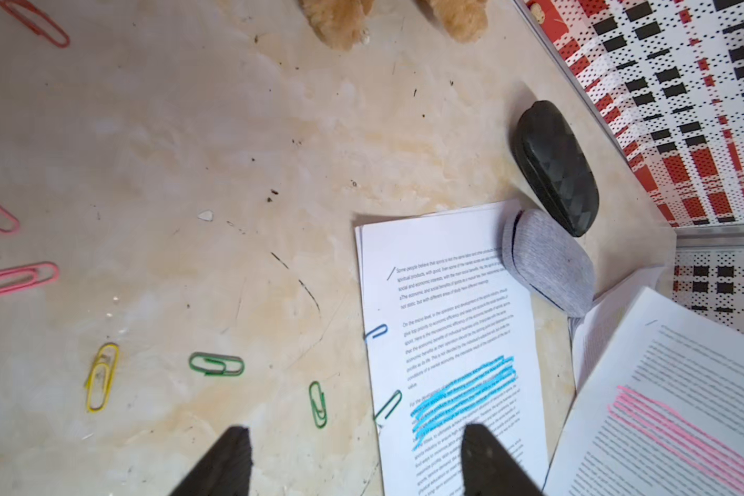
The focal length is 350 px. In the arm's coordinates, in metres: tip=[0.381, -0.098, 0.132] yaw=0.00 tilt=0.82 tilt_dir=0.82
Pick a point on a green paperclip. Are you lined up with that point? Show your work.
Green paperclip: pixel (210, 360)
Spot straight below the gripper: (223, 361)
Error right in the image ≈ -0.007 m
Error up in the image ≈ 0.002 m
Image right, in the arm's axes = (cos(yaw), sin(yaw)) = (cos(0.00), sin(0.00)) = (1.000, 0.000)
Image up, in the arm's axes = (-sin(yaw), cos(yaw)) = (0.000, 1.000)
Move = error right × image right + error up × image up = -0.007 × (1.000, 0.000) + 0.002 × (0.000, 1.000) = (-0.007, 0.002) m
New position = tip + move = (0.381, -0.098) + (-0.007, 0.002) = (0.374, -0.096) m
Length of the move = √((-0.007)² + 0.002²) = 0.007 m
Lined up (within 0.02 m)? 0.007 < 0.02, so yes
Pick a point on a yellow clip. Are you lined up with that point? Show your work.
Yellow clip: pixel (104, 360)
Spot straight below the gripper: (223, 361)
Error right in the image ≈ -0.053 m
Error up in the image ≈ 0.007 m
Image right, in the arm's axes = (cos(yaw), sin(yaw)) = (cos(0.00), sin(0.00)) = (1.000, 0.000)
Image up, in the arm's axes = (-sin(yaw), cos(yaw)) = (0.000, 1.000)
Move = error right × image right + error up × image up = -0.053 × (1.000, 0.000) + 0.007 × (0.000, 1.000) = (-0.053, 0.007) m
New position = tip + move = (0.381, -0.098) + (-0.053, 0.007) = (0.328, -0.091) m
Length of the move = √((-0.053)² + 0.007²) = 0.053 m
Lined up (within 0.02 m)? 0.053 ≥ 0.02, so no
